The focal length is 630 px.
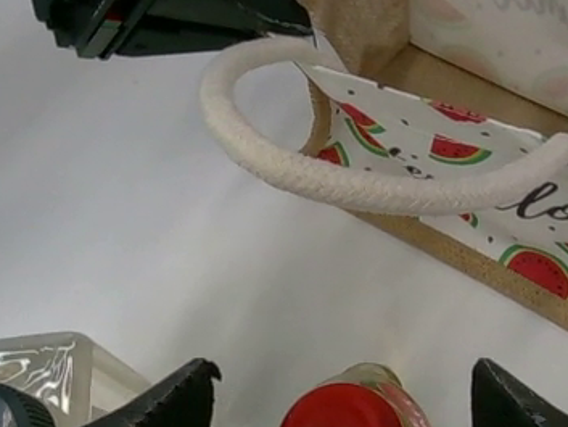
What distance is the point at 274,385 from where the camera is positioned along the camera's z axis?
34.0 cm

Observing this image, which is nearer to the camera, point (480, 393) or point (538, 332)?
point (480, 393)

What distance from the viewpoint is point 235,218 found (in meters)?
0.40

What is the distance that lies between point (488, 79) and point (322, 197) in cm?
29.1

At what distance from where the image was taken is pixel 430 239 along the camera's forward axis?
0.36 meters

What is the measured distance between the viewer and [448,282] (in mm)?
353

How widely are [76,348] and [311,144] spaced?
201 millimetres

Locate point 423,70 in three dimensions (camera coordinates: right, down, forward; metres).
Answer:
(0.094, -0.095, 0.426)

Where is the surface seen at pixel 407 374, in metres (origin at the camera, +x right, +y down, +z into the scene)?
(0.067, 0.087, 0.330)

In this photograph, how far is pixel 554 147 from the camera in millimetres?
206

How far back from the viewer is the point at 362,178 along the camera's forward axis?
16.1 centimetres

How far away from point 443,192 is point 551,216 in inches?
5.48

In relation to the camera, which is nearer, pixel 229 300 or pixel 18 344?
pixel 18 344

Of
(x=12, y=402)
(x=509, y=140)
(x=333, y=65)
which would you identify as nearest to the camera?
(x=12, y=402)

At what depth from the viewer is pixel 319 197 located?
162 millimetres

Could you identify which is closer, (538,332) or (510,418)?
(510,418)

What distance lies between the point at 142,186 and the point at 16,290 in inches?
3.89

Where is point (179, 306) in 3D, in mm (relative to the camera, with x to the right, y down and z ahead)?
(-60, 55, 374)

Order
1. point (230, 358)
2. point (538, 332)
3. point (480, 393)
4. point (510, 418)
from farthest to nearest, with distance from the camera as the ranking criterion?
point (230, 358) > point (538, 332) > point (480, 393) > point (510, 418)

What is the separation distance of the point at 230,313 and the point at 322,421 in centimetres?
24.1

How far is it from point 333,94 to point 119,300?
7.36 inches

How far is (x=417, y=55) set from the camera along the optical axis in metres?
0.43

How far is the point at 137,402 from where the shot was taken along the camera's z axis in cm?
11.6
